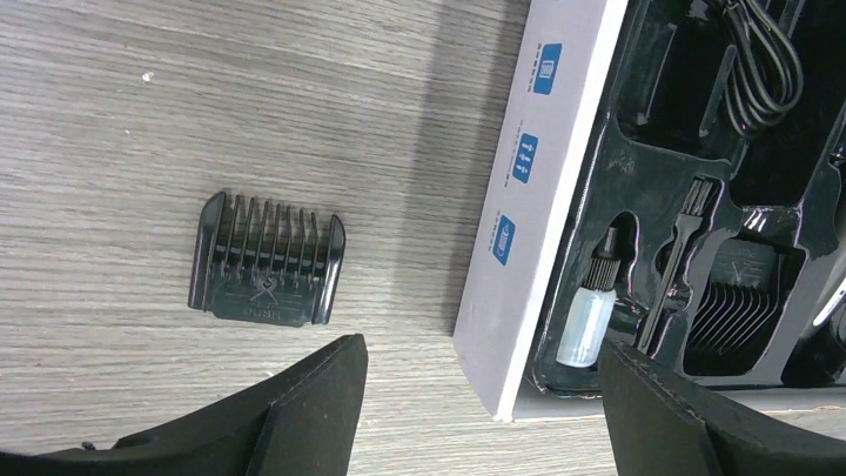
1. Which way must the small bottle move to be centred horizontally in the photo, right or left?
left
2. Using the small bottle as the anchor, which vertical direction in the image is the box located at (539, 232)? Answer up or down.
up
